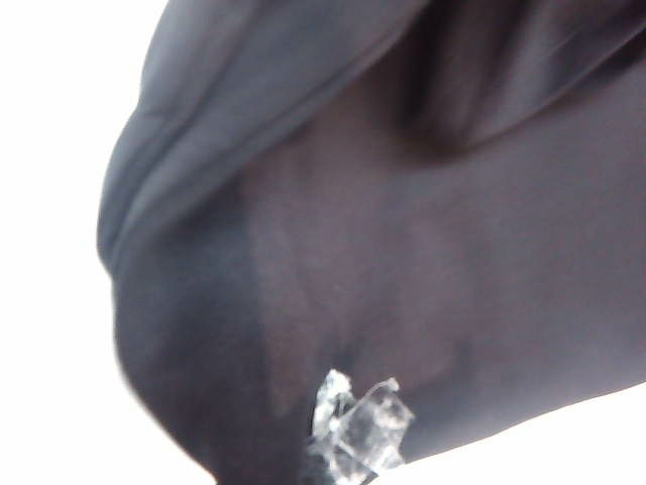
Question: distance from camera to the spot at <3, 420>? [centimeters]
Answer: 9.9 centimetres.

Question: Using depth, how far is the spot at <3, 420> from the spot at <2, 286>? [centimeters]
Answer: 3.0 centimetres.

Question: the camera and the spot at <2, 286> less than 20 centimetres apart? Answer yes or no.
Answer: Yes.

